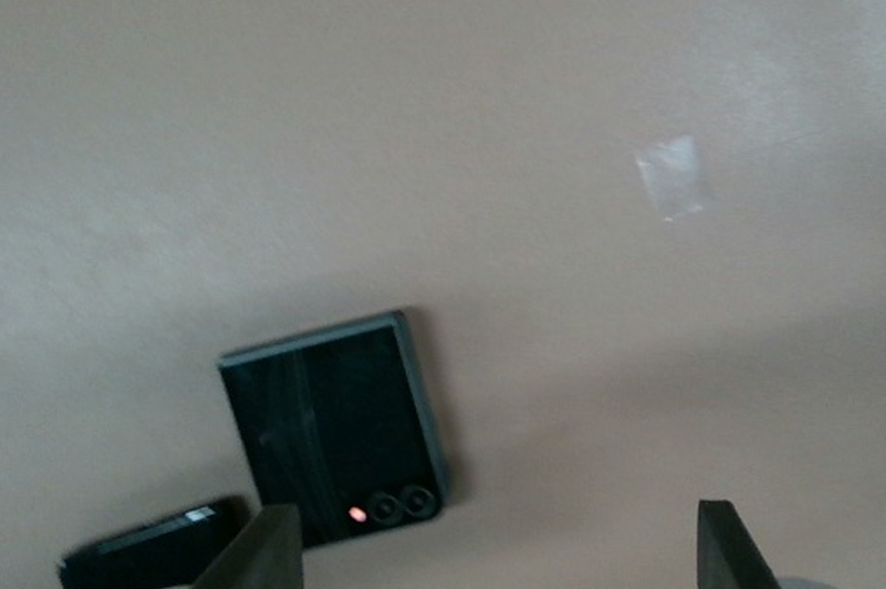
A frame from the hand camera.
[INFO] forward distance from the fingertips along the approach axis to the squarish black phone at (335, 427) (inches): 3.7
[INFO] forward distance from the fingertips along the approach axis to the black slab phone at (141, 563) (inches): 3.8
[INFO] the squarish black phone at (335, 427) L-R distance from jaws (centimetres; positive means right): -7.1
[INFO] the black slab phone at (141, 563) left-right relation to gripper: left
